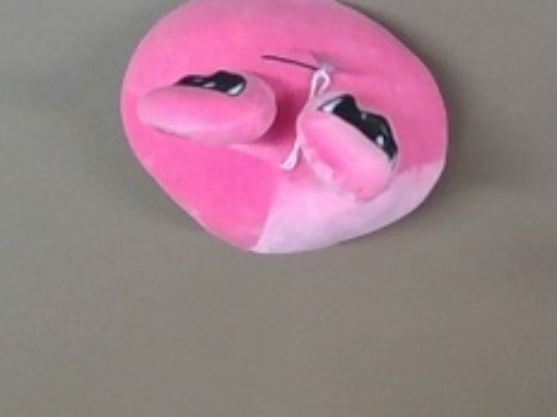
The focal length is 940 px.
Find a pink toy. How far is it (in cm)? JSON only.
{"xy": [280, 112], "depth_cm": 45.3}
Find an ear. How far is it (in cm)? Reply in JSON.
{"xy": [215, 109], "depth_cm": 42.2}
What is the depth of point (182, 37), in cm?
50.2
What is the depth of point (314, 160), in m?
0.444
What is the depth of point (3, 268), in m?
0.642
